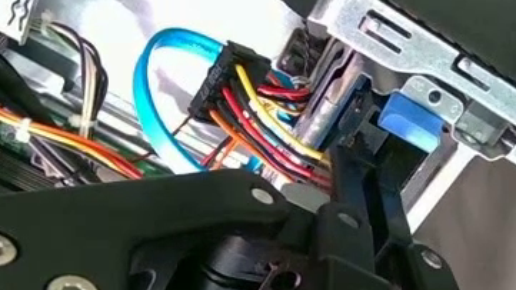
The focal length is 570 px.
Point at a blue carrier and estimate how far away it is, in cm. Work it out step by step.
Pixel: (413, 119)
Edge pixels: (384, 107), (439, 137)
Span in the image = √((439 − 384)² + (137 − 107)²) = 63 px
Actual span ≈ 1.7 cm
Distance from the camera = focal length × actual span ÷ span in the image = 570 × 1.7 ÷ 63 = 15.4 cm
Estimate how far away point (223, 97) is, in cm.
16.1
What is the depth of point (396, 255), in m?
0.130
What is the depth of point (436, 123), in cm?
15.1
